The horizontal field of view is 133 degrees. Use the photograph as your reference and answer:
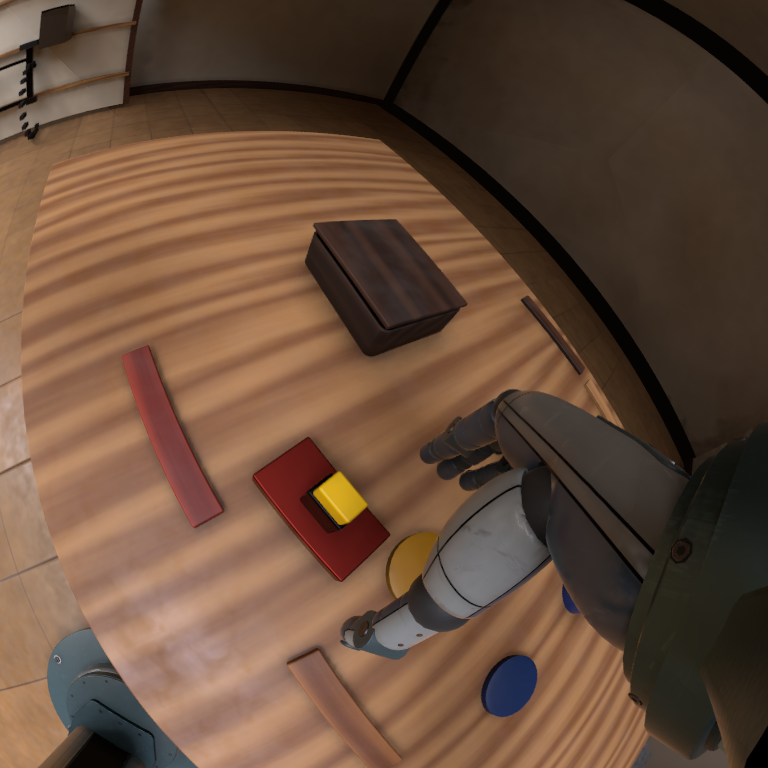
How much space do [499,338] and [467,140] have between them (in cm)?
456.3

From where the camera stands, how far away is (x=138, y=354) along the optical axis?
0.25 metres

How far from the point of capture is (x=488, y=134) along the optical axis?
330.6 cm

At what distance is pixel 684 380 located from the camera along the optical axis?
2610 millimetres

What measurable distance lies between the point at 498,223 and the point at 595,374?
5.246 ft

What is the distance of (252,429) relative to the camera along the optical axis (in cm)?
27.2

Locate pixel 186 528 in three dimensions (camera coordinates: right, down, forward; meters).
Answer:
(-0.154, 0.113, 0.210)

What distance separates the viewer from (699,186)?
1.77 m

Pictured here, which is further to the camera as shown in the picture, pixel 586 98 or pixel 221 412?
pixel 586 98

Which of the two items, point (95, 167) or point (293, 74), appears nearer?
point (95, 167)

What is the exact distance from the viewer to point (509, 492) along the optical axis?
7.5 cm

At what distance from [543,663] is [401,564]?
239mm

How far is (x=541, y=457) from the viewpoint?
0.08 m

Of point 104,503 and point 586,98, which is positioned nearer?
point 104,503

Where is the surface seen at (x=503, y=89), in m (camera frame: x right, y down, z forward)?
(1.508, -3.716, 2.823)

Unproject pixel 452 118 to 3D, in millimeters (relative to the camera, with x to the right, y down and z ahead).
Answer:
(959, -3718, 3540)

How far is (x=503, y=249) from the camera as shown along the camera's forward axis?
2.41 metres

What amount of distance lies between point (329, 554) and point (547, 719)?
0.36 meters

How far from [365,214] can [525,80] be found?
434.8 cm

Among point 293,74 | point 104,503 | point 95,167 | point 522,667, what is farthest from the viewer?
point 293,74

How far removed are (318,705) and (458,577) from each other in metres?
0.23

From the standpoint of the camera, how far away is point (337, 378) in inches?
13.11

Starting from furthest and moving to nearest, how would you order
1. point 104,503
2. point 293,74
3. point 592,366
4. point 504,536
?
1. point 293,74
2. point 592,366
3. point 104,503
4. point 504,536
